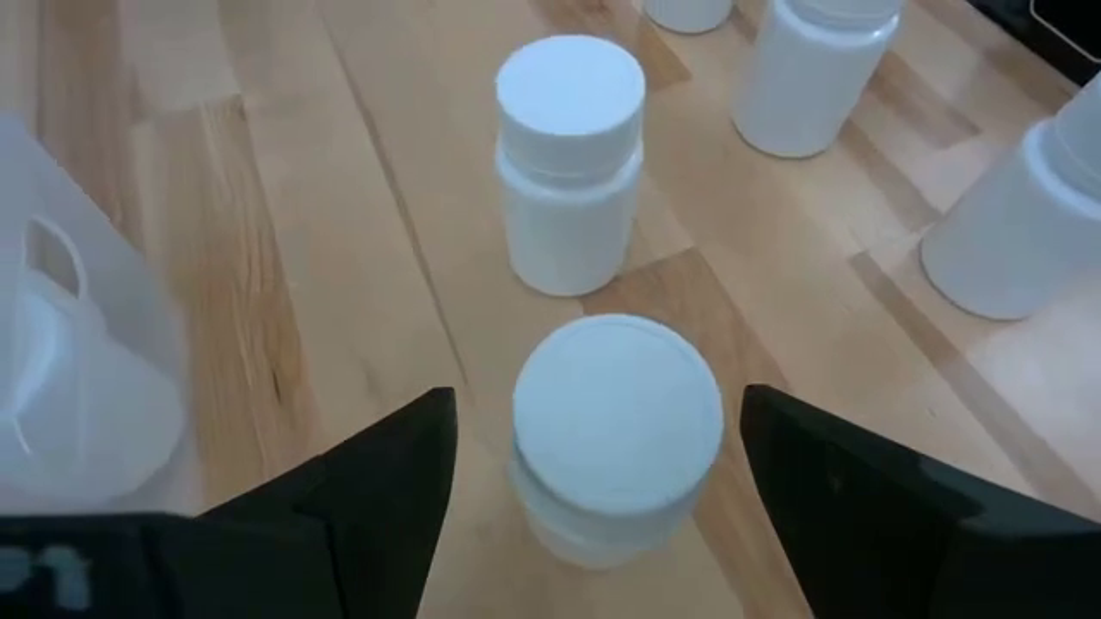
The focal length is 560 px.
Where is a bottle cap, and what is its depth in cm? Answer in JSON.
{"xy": [572, 79], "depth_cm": 13.1}
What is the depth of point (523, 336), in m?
0.18
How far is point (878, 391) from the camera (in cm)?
16.6
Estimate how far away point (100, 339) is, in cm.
13.3
